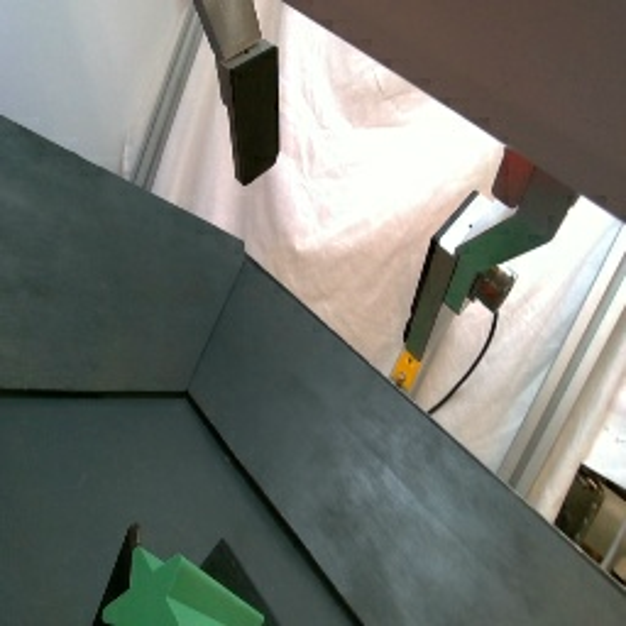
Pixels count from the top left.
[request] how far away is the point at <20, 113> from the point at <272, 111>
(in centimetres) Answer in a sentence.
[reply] The estimated distance from the point at <20, 113> to the point at <272, 111> is 91.2 cm.
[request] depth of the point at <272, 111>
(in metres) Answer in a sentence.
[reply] Seen from the camera, the point at <272, 111> lies at a depth of 0.138 m.
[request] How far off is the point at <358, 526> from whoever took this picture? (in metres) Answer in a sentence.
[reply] The z-distance from the camera to the point at <358, 526> is 0.418 m.
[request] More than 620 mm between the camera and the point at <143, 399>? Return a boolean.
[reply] False
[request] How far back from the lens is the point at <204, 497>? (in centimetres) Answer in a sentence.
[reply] The camera is separated from the point at <204, 497> by 39.9 cm.
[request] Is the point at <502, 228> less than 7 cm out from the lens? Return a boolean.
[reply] False
